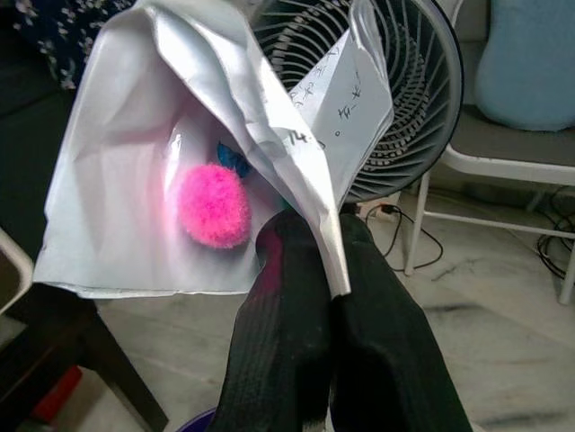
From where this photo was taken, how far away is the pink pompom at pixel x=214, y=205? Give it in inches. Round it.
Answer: 4 inches.
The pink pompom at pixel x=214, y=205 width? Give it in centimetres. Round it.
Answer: 2 centimetres wide.
